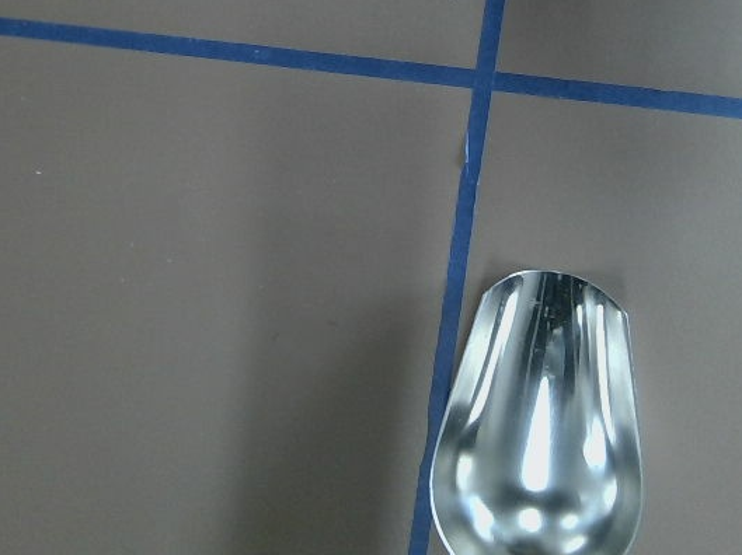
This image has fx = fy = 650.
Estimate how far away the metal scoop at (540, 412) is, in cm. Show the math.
Real size ~ 9.1 cm
Edge pixels: (445, 412), (634, 412)
Apparent size = 634 - 445 = 189 px
Depth = focal length * real size / apparent size = 650 * 9.1 / 189 = 31.3 cm
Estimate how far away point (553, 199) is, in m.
0.33
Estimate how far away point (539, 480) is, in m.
0.31
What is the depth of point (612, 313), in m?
0.32
